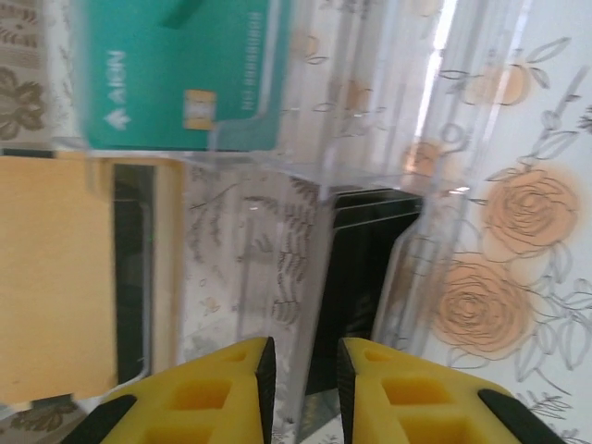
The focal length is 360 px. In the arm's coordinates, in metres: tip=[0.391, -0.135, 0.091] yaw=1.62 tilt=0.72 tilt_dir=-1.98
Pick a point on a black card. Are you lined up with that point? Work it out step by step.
Black card: at (361, 268)
Where the gripper would land if it went straight down: (380, 304)
Gap right in the image: about -0.001 m
Gap up in the image: about 0.015 m
Image right, in the arm's axes = (cos(yaw), sin(yaw)) = (cos(1.62), sin(1.62)) = (-0.049, 0.999)
Image up, in the arm's axes = (-sin(yaw), cos(yaw)) = (-0.999, -0.049)
Move = gap right * image right + gap up * image up = -0.001 * (-0.049, 0.999) + 0.015 * (-0.999, -0.049) = (-0.015, -0.002) m
Goal = tip + move = (0.391, -0.135) + (-0.015, -0.002) = (0.376, -0.137) m
Distance to move = sqrt((-0.015)^2 + (-0.002)^2) = 0.015 m
Lined up (within 0.02 m)? 0.015 < 0.02, so yes
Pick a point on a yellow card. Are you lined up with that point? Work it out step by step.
Yellow card: at (65, 277)
Where the gripper would land if it went straight down: (380, 304)
Gap right in the image: about -0.065 m
Gap up in the image: about 0.017 m
Image right, in the arm's axes = (cos(yaw), sin(yaw)) = (cos(1.62), sin(1.62)) = (-0.049, 0.999)
Image up, in the arm's axes = (-sin(yaw), cos(yaw)) = (-0.999, -0.049)
Move = gap right * image right + gap up * image up = -0.065 * (-0.049, 0.999) + 0.017 * (-0.999, -0.049) = (-0.014, -0.066) m
Goal = tip + move = (0.391, -0.135) + (-0.014, -0.066) = (0.377, -0.201) m
Distance to move = sqrt((-0.014)^2 + (-0.066)^2) = 0.067 m
Lined up (within 0.02 m)? 0.067 >= 0.02, so no
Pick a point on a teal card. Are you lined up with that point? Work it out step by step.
Teal card: at (176, 74)
Where the gripper would land if it went straight down: (380, 304)
Gap right in the image: about -0.032 m
Gap up in the image: about 0.073 m
Image right, in the arm's axes = (cos(yaw), sin(yaw)) = (cos(1.62), sin(1.62)) = (-0.049, 0.999)
Image up, in the arm's axes = (-sin(yaw), cos(yaw)) = (-0.999, -0.049)
Move = gap right * image right + gap up * image up = -0.032 * (-0.049, 0.999) + 0.073 * (-0.999, -0.049) = (-0.071, -0.036) m
Goal = tip + move = (0.391, -0.135) + (-0.071, -0.036) = (0.320, -0.171) m
Distance to move = sqrt((-0.071)^2 + (-0.036)^2) = 0.080 m
Lined up (within 0.02 m)? 0.080 >= 0.02, so no
